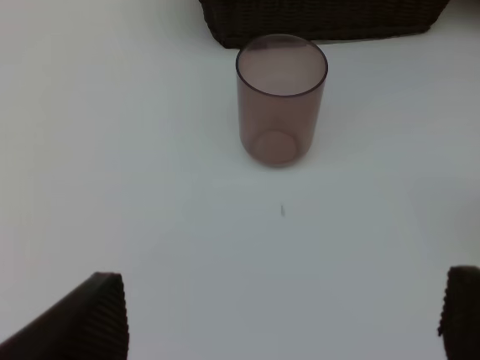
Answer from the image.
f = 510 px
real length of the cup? Approx. 10.6 cm
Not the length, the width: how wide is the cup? Approx. 6.1 cm
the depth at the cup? Approx. 39.8 cm
